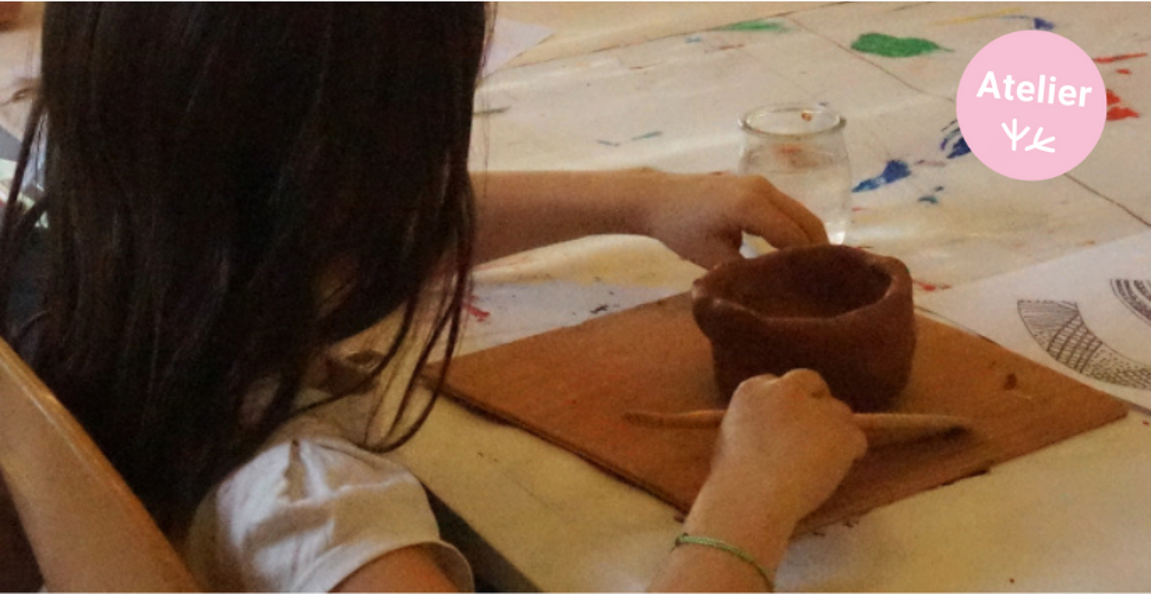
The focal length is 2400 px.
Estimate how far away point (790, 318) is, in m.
1.15
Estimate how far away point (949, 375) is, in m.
1.18
